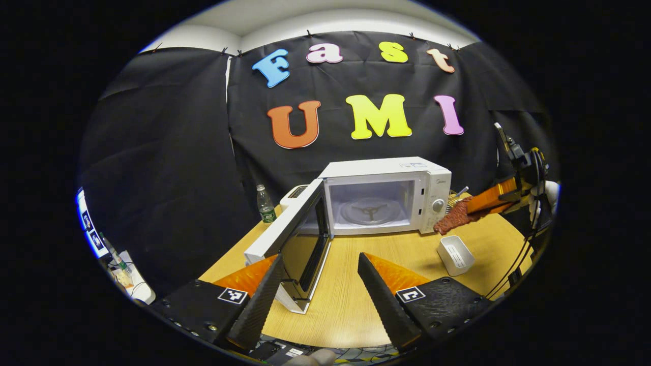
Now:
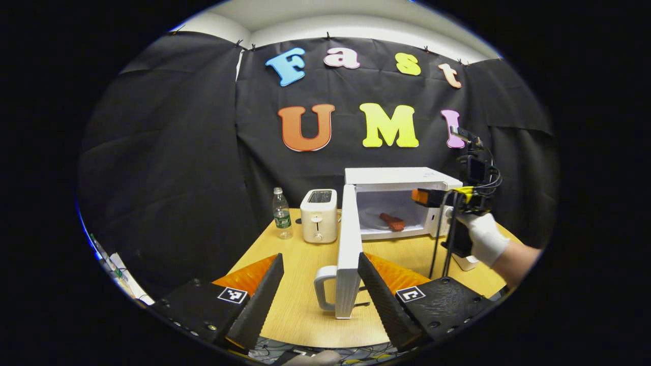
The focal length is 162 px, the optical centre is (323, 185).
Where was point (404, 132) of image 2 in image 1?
[395, 121]
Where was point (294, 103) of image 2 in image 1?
[281, 103]
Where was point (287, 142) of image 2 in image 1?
[277, 141]
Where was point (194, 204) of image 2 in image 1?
[195, 203]
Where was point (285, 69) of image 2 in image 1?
[270, 71]
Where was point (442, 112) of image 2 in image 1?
[436, 98]
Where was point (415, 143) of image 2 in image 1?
[407, 132]
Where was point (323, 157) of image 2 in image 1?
[314, 153]
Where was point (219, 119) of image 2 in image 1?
[213, 125]
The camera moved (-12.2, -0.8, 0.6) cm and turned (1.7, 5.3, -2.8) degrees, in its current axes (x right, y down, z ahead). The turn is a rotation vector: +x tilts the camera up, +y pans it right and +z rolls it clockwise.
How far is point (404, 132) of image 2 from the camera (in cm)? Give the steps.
In image 1: (395, 121)
Lens distortion: too large to triangulate
Depth: about 79.6 cm
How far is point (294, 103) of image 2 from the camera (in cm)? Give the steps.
In image 1: (281, 103)
Lens distortion: too large to triangulate
Depth: about 76.4 cm
